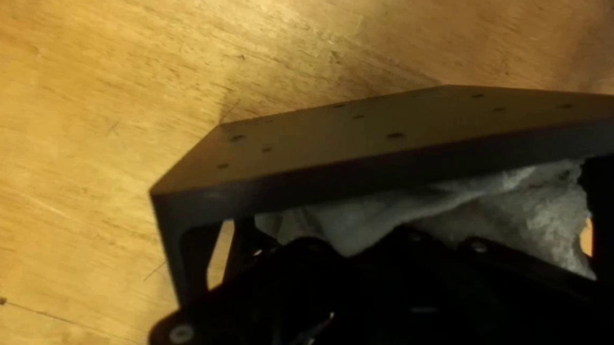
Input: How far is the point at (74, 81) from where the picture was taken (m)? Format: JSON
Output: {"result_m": 0.211}
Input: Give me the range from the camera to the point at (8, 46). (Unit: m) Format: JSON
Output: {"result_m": 0.204}
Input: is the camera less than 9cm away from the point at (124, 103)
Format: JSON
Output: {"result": false}
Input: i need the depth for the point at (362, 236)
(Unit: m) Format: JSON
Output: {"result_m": 0.125}
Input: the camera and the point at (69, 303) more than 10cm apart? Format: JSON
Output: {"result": true}
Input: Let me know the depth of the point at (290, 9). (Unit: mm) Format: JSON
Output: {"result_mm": 211}
